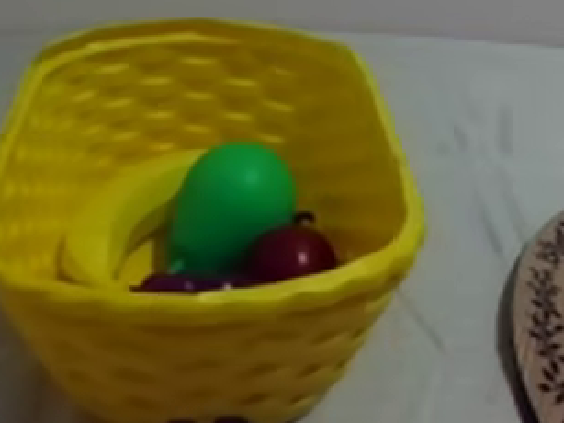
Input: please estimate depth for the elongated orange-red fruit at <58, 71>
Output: There isn't an elongated orange-red fruit in this view.
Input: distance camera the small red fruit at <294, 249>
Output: The scene depth at the small red fruit at <294, 249> is 35 centimeters.
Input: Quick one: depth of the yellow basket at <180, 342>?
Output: The yellow basket at <180, 342> is at a depth of 24 centimeters.
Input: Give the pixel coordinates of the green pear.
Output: <230, 203>
